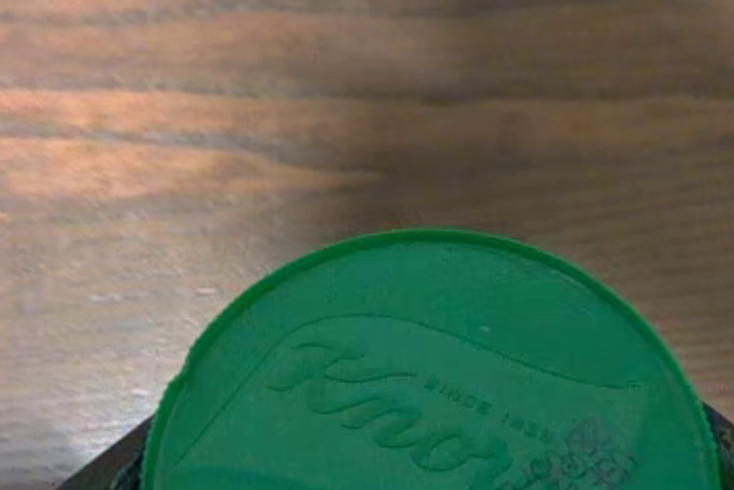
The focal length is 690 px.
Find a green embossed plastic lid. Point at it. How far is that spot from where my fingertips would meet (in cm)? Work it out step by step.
Where the fingertips would meet: at (417, 472), depth ~ 9.5 cm
Green embossed plastic lid: at (432, 442), depth ~ 6.6 cm
Forward = object depth - fingertip depth = 6.6 - 9.5 = -2.9 cm
Right of the fingertips ~ 0.1 cm
Down from the fingertips ~ -1.4 cm
Distance = sqrt(forward**2 + right**2 + down**2) = sqrt((-2.9)**2 + 0.1**2 + (-1.4)**2) = 3.2 cm
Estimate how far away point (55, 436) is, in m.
0.174
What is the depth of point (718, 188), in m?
0.194
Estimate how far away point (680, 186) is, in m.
0.194
